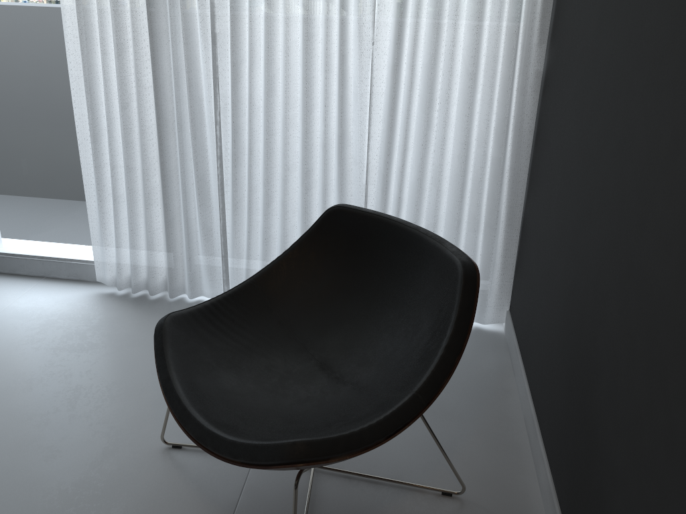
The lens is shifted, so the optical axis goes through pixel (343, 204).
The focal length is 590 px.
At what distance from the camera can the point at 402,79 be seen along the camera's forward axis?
2252 millimetres

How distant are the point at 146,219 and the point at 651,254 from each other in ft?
6.68

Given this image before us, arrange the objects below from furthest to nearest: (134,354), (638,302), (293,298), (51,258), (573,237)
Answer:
(51,258)
(134,354)
(293,298)
(573,237)
(638,302)

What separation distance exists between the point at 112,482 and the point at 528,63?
1.92 meters

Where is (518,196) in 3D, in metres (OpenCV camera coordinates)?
(0.69, -0.03, 2.32)

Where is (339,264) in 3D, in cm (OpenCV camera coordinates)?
(-1, 19, 192)

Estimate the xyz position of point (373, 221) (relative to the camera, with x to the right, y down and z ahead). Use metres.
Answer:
(0.10, 0.06, 1.87)

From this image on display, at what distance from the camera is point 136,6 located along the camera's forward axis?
7.41 ft

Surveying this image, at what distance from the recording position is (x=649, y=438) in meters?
1.04

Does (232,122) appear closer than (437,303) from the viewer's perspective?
No

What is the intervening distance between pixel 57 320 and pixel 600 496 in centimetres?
214

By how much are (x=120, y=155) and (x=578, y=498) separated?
2.08 m

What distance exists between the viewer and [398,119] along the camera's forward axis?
2302mm

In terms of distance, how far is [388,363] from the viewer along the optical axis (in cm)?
166

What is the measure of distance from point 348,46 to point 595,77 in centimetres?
97

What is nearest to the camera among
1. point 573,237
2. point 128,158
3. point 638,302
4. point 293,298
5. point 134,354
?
point 638,302

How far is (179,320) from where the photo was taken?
1704 mm

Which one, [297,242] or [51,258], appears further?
[51,258]

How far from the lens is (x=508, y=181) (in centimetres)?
232

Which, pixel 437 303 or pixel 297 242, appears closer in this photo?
pixel 437 303

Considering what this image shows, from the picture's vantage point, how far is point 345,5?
2.13 m

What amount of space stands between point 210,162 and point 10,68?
38.3 inches

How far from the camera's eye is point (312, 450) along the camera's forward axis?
1.24 m
